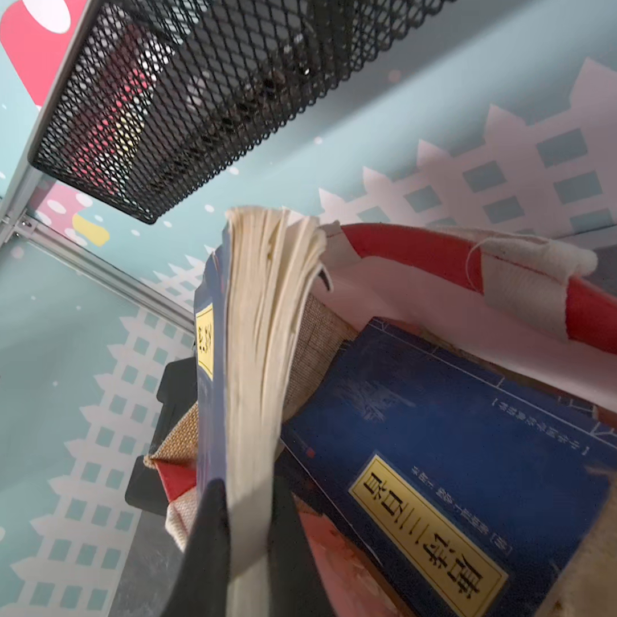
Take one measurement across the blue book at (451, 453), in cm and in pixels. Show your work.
True size ≈ 13.6 cm
Endpoints: (378, 567), (502, 376)
Apparent size = √((502 − 378)² + (567 − 376)²) = 228 px
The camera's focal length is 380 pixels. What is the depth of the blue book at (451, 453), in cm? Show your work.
Distance from the camera = focal length × true size ÷ apparent size = 380 × 13.6 ÷ 228 = 22.7 cm
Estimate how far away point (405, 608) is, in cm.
22.0
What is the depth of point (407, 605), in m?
0.22
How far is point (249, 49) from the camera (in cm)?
15.0
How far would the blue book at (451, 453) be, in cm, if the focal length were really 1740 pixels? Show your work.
Distance from the camera = focal length × true size ÷ apparent size = 1740 × 13.6 ÷ 228 = 103.8 cm
